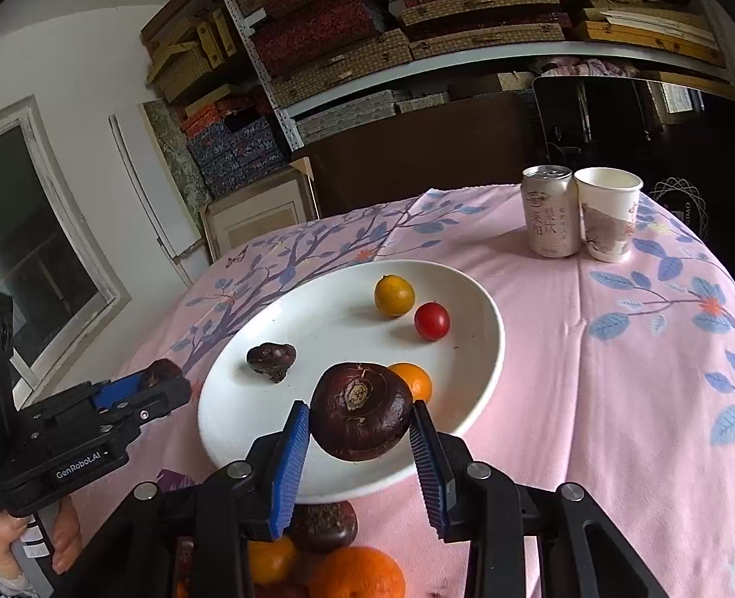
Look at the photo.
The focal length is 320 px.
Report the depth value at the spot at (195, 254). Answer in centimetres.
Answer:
~145.9 cm
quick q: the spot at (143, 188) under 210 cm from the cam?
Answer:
yes
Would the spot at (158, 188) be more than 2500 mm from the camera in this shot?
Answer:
no
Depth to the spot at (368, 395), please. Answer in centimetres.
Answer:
~11.1 cm
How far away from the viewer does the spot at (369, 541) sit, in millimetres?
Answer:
~147 mm
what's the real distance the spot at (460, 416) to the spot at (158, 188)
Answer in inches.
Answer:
~63.4 in
